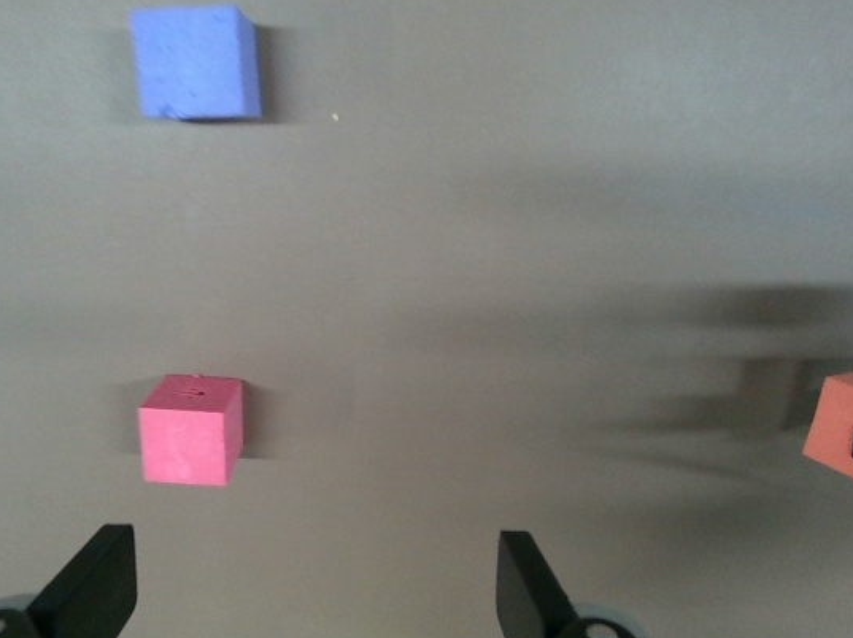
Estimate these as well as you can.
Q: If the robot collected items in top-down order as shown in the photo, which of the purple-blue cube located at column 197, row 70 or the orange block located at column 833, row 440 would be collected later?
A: the orange block
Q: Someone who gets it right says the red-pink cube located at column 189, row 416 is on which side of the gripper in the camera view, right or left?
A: left
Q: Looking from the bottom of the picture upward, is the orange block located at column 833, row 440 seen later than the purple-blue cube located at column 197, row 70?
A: no
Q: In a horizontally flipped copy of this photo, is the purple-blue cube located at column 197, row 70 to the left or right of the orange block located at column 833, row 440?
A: right
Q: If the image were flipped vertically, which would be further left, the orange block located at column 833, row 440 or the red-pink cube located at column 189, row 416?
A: the red-pink cube
